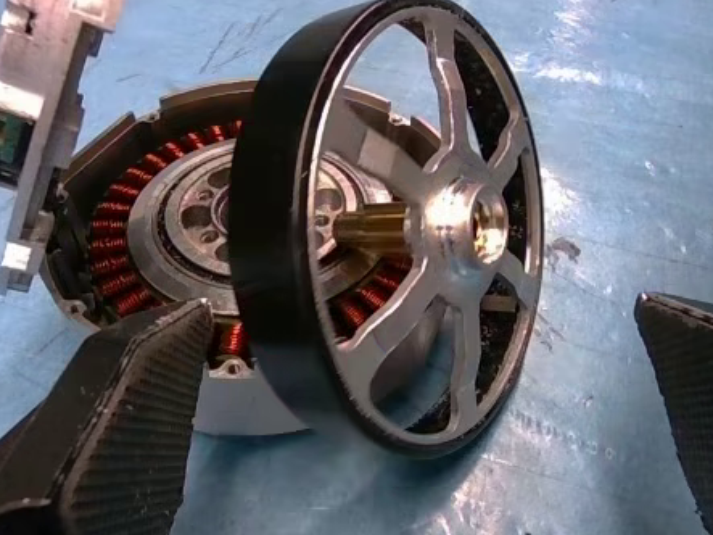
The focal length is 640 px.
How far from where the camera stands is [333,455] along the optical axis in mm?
130

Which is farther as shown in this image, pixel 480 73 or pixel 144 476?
pixel 480 73

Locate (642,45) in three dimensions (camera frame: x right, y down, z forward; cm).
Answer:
(12.1, -9.4, 26.3)

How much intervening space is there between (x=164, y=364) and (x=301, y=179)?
0.031 metres

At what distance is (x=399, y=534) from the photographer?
119 mm

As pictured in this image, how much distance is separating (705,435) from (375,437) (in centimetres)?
4.7

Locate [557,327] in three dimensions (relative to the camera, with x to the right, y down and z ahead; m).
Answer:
(0.050, 0.015, 0.155)

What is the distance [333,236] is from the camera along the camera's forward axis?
0.432 feet

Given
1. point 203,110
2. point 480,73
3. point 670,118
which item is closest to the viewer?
point 480,73

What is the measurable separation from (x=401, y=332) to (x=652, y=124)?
0.158m

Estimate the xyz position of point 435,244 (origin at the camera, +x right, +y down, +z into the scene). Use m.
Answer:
(0.014, -0.004, 0.116)

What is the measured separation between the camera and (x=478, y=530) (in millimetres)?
120

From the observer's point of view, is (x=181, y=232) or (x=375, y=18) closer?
(x=375, y=18)

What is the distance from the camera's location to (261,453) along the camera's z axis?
0.130 meters

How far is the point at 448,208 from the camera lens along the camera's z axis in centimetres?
11.6

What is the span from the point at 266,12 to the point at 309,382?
0.783ft

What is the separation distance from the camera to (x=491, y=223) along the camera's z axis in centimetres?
12.4

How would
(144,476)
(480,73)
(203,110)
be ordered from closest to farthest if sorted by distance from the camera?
1. (144,476)
2. (480,73)
3. (203,110)

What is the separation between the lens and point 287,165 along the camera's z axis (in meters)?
0.091

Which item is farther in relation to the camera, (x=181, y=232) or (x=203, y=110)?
(x=203, y=110)

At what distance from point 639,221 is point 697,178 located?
33 millimetres

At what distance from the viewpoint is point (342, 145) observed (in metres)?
0.102

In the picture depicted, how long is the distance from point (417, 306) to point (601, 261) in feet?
0.263
